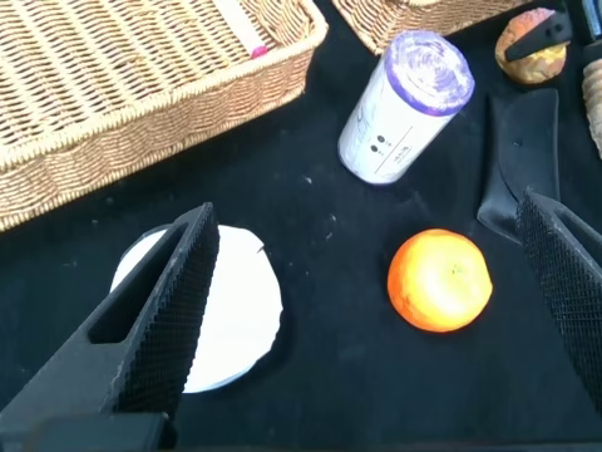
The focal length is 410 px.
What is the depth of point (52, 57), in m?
0.29
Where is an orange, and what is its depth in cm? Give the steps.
Pixel: (438, 278)
Edge pixels: (402, 244), (475, 317)
Span in pixels = sqrt((475 - 402)^2 + (317 - 244)^2) = 103 px
Real span: about 7.2 cm
Depth = focal length * real span / span in pixels = 410 * 7.2 / 103 = 28.7 cm
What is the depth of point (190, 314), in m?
0.10
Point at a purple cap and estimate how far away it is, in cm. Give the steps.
Pixel: (430, 77)
Edge pixels: (394, 39), (462, 106)
Span in pixels = sqrt((462 - 394)^2 + (106 - 39)^2) = 95 px
Real span: about 6.1 cm
Depth = focal length * real span / span in pixels = 410 * 6.1 / 95 = 26.3 cm
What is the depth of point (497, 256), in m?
0.36
